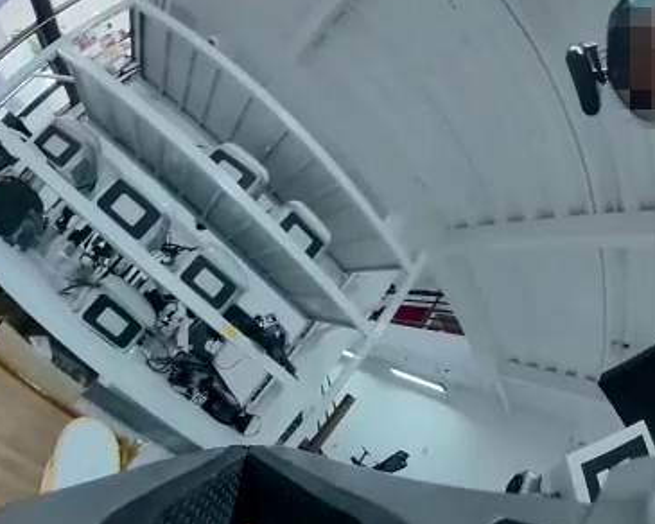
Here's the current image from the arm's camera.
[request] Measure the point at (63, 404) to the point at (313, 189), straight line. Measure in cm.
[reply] 139.8 cm
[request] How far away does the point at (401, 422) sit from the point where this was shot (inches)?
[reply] 181.7 in
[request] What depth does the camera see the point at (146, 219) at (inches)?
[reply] 34.8 in
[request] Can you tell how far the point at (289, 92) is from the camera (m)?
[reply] 1.932 m
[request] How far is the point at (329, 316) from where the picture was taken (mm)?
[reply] 1556 mm
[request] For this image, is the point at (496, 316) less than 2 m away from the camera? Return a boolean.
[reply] false
